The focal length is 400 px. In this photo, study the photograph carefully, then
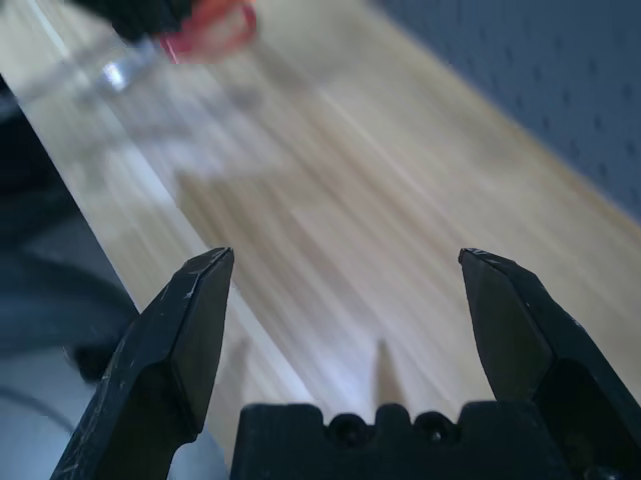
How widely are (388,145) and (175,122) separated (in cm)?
16.1

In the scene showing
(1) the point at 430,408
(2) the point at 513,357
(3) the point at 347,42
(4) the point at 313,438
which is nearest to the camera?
(4) the point at 313,438

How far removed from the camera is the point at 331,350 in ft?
0.72

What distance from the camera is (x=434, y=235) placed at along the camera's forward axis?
0.25 metres

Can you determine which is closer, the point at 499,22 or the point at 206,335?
the point at 206,335

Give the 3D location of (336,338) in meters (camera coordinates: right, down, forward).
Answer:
(0.011, 0.057, 0.224)

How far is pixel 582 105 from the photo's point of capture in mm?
247

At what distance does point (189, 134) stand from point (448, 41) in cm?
21.0

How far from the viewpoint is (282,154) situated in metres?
0.28

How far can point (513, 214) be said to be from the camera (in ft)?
0.85

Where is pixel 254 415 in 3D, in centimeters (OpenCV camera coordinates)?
(-0.9, 2.7, 6.0)

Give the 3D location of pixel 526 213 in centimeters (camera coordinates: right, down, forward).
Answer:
(13.9, -1.7, 26.1)

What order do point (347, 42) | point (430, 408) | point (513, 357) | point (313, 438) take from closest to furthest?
point (313, 438) → point (513, 357) → point (430, 408) → point (347, 42)

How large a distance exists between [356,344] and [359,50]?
24.8cm

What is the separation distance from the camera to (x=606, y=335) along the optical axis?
0.22 metres

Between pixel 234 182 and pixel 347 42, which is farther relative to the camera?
pixel 347 42

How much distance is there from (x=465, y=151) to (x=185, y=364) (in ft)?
0.85

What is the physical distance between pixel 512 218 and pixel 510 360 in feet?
0.62

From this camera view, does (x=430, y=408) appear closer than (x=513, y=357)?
No

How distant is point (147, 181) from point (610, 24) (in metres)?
0.29

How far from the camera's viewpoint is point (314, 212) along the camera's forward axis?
26.2 cm

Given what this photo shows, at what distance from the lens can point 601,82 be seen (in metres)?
0.23

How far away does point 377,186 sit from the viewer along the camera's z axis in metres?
0.27
